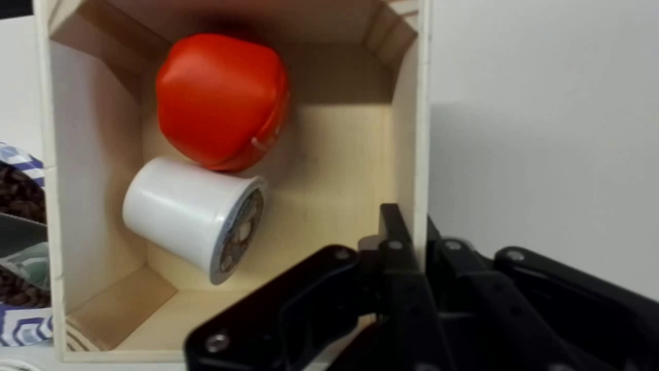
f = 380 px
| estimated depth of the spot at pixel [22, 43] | 0.268 metres |
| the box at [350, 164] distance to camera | 0.190 metres |
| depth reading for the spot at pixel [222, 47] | 0.148 metres |
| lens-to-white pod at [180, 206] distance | 0.155 metres |
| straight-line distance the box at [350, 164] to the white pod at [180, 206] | 0.082 metres |
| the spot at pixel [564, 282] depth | 0.106 metres |
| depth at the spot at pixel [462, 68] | 0.232 metres |
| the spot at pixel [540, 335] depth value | 0.078 metres |
